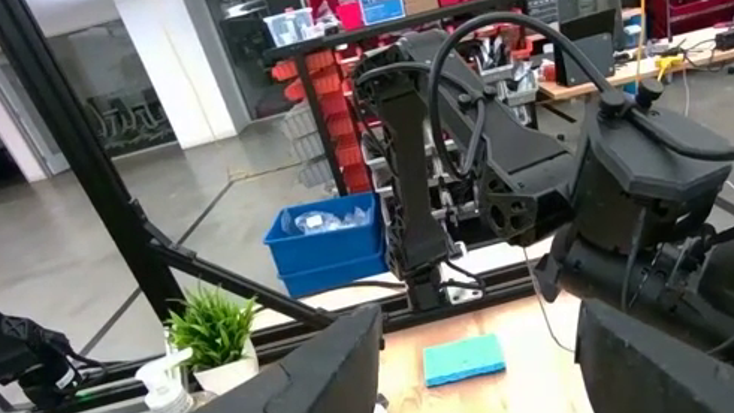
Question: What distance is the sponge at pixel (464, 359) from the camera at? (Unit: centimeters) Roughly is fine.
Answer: Approximately 63 cm

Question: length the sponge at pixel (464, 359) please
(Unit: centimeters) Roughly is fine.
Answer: Approximately 10 cm

